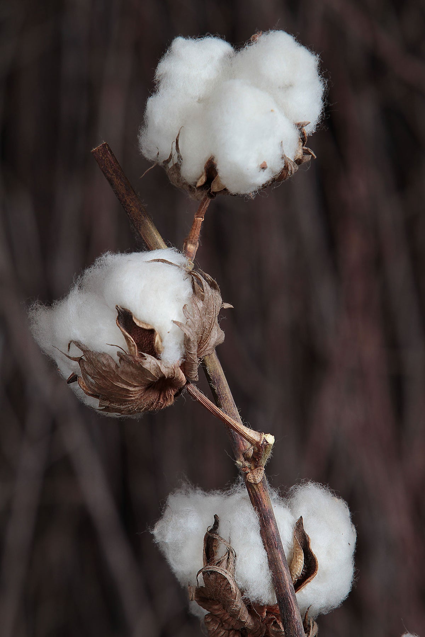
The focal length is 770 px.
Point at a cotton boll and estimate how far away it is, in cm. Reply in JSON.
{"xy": [100, 309], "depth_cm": 26.7}
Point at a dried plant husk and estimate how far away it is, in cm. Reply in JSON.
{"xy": [145, 355], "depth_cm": 25.0}
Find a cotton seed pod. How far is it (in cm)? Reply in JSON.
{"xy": [134, 331], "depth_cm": 25.6}
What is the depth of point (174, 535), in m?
0.32
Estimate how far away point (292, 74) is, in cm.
28.3
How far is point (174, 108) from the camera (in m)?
0.29
